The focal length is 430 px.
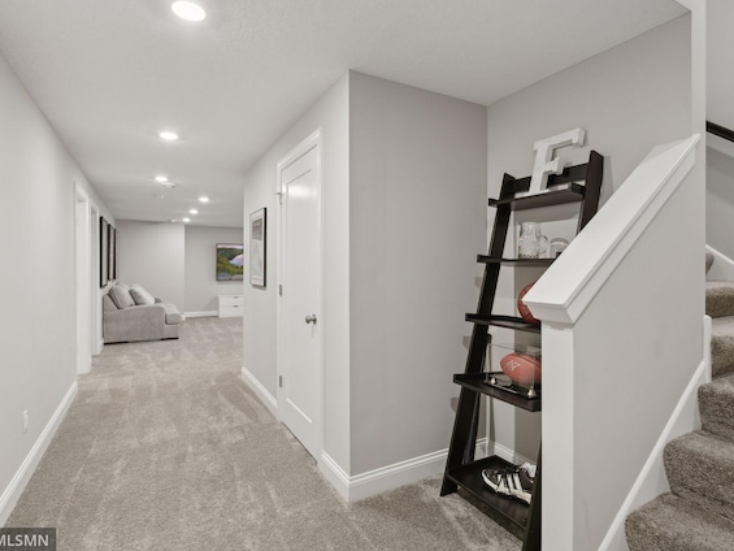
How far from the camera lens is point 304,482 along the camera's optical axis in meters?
2.42

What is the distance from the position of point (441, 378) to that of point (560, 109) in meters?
1.63

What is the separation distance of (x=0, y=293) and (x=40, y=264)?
32.7 inches

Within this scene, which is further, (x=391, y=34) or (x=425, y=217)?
(x=425, y=217)

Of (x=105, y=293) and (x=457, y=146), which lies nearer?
(x=457, y=146)

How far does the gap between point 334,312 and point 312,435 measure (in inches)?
35.0

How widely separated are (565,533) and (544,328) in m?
0.68

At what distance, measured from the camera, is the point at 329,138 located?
8.13 feet

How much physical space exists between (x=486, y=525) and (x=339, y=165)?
6.33 feet

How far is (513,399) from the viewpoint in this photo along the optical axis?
187 centimetres

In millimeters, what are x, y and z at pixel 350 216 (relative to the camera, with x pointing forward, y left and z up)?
(2228, 86, 307)

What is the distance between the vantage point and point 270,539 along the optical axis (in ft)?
6.30

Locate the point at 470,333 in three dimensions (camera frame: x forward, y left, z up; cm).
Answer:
(260, -64, -35)

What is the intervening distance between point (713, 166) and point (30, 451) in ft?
15.1

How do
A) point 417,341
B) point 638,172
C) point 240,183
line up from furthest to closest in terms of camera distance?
1. point 240,183
2. point 417,341
3. point 638,172

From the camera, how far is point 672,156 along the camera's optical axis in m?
1.65

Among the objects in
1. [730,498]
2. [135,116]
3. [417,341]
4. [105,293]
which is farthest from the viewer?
[105,293]

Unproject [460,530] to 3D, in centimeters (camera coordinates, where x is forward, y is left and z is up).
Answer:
(195, -43, -117)

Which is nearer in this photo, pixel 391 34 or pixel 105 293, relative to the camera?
pixel 391 34

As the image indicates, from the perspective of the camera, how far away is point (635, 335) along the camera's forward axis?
1.54 m

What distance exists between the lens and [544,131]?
7.60 feet

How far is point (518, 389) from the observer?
1.97 meters

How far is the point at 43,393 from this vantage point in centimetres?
294
